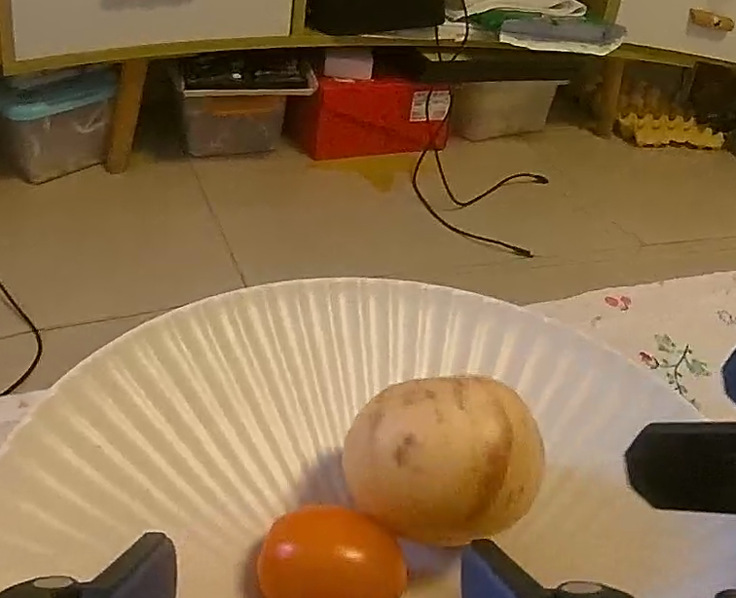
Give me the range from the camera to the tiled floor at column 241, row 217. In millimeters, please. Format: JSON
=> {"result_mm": 929}
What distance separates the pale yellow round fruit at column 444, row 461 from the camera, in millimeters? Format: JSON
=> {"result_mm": 160}
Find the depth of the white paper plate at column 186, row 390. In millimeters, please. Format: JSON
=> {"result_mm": 191}
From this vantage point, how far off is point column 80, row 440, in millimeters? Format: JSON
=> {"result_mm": 167}
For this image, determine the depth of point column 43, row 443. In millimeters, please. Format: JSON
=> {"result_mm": 160}
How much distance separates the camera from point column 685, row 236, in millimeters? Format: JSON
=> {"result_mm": 1087}
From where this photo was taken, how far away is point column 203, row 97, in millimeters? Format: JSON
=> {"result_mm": 968}
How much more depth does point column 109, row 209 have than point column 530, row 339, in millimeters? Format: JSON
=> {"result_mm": 679}
